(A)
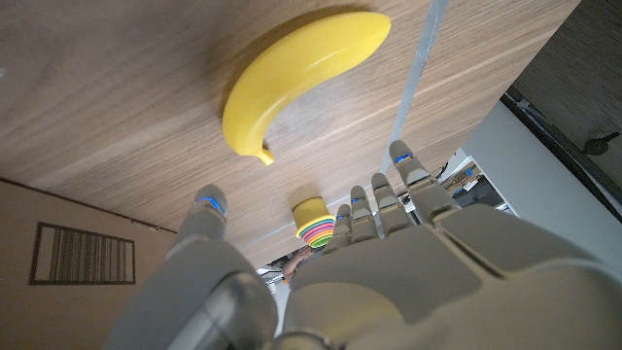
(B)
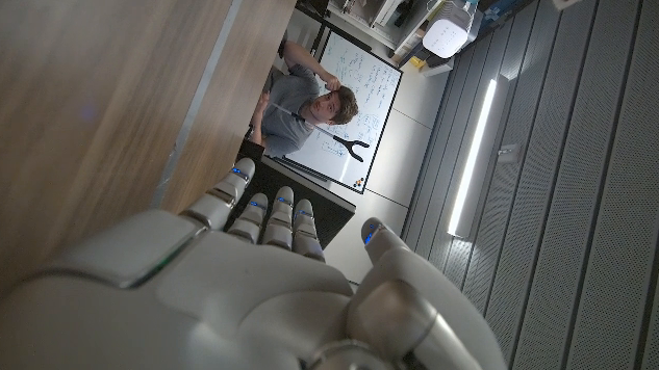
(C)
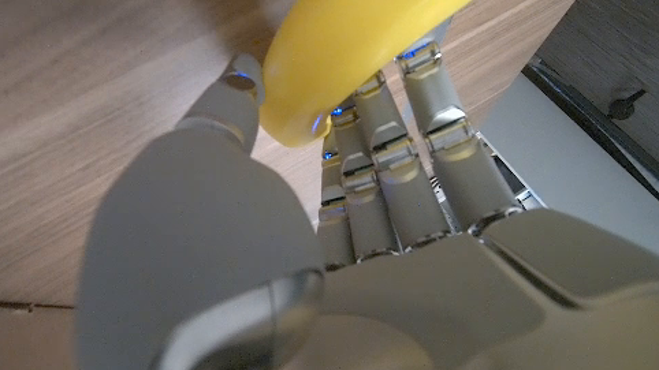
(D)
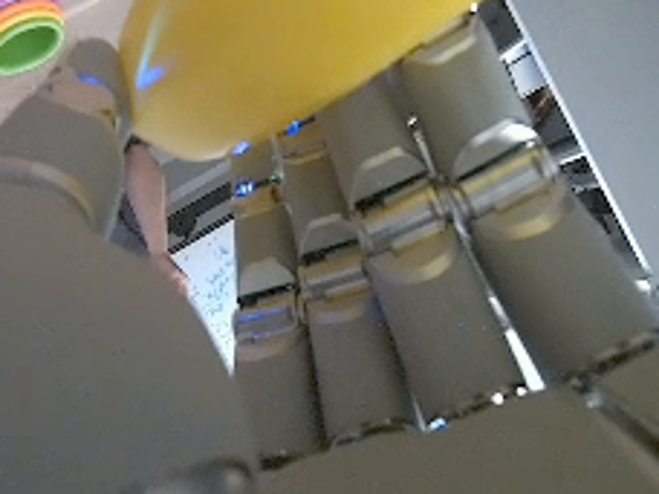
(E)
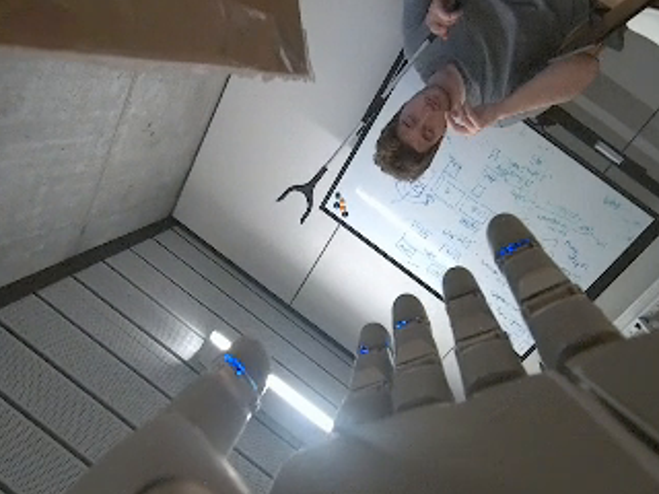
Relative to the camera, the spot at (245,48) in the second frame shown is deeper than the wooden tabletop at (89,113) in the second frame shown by 0.179 m.
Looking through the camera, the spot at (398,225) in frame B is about 2.509 m away.
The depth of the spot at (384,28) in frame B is 2.355 m.
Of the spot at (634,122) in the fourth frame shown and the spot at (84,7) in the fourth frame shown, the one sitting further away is the spot at (634,122) in the fourth frame shown.
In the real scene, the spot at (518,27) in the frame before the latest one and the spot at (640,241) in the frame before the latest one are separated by 0.589 m, point to point.
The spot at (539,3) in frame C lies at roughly 0.307 m from the camera.
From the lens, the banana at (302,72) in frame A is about 0.151 m away.
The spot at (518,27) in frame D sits 1.816 m from the camera.
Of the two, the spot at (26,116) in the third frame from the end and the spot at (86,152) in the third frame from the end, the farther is the spot at (86,152) in the third frame from the end.
